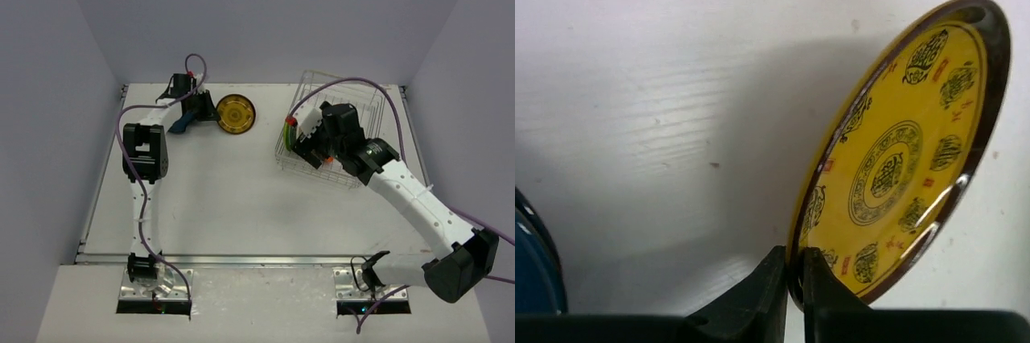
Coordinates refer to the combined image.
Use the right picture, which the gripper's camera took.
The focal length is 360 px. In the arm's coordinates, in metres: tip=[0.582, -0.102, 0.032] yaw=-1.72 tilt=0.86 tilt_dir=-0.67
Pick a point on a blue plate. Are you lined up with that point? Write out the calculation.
Blue plate: at (532, 265)
Going straight down, the gripper lands at: (795, 253)
Gap right in the image ≈ -0.087 m
Gap up in the image ≈ 0.012 m (measured parallel to the ground, though from here the point appears below the landing spot)
Image right, in the arm's axes = (cos(yaw), sin(yaw)) = (cos(-1.72), sin(-1.72)) = (-0.149, -0.989)
Image up, in the arm's axes = (-sin(yaw), cos(yaw)) = (0.989, -0.149)
Move = gap right * image right + gap up * image up = -0.087 * (-0.149, -0.989) + 0.012 * (0.989, -0.149) = (0.025, 0.084) m
Goal = tip + move = (0.582, -0.102) + (0.025, 0.084) = (0.607, -0.018) m
Length of the move = sqrt(0.025^2 + 0.084^2) = 0.088 m
Lined up (within 0.02 m)? 0.088 >= 0.02, so no
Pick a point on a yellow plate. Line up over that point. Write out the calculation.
Yellow plate: at (898, 164)
Going straight down, the gripper lands at: (795, 253)
Gap right in the image ≈ 0.066 m
Gap up in the image ≈ 0.035 m
Image right, in the arm's axes = (cos(yaw), sin(yaw)) = (cos(-1.72), sin(-1.72)) = (-0.149, -0.989)
Image up, in the arm's axes = (-sin(yaw), cos(yaw)) = (0.989, -0.149)
Move = gap right * image right + gap up * image up = 0.066 * (-0.149, -0.989) + 0.035 * (0.989, -0.149) = (0.025, -0.070) m
Goal = tip + move = (0.582, -0.102) + (0.025, -0.070) = (0.607, -0.172) m
Length of the move = sqrt(0.025^2 + (-0.070)^2) = 0.074 m
Lined up before moving (within 0.02 m)? 0.074 >= 0.02, so no
